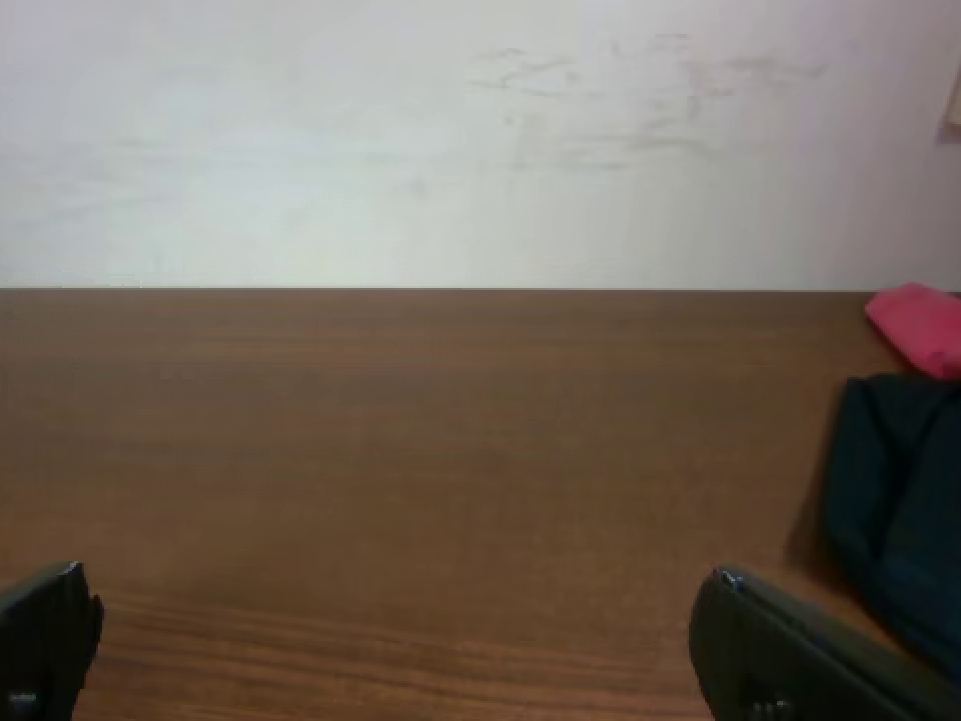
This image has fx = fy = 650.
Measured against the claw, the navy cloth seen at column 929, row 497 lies right.
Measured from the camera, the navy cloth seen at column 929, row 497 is 31 cm away.
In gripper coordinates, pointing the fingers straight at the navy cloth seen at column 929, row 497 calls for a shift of 25 cm right and 12 cm down.
